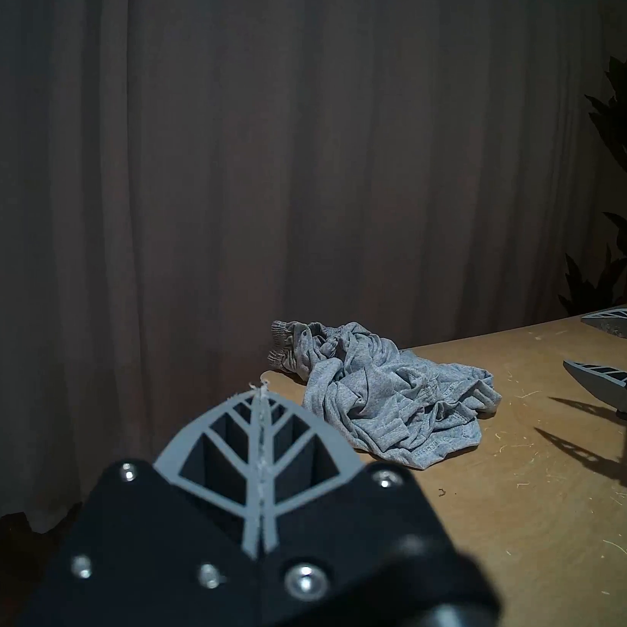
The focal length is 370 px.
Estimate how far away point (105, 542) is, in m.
0.06
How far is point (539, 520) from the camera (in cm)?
23.0
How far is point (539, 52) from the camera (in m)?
1.09
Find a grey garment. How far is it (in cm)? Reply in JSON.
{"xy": [408, 409], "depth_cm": 31.9}
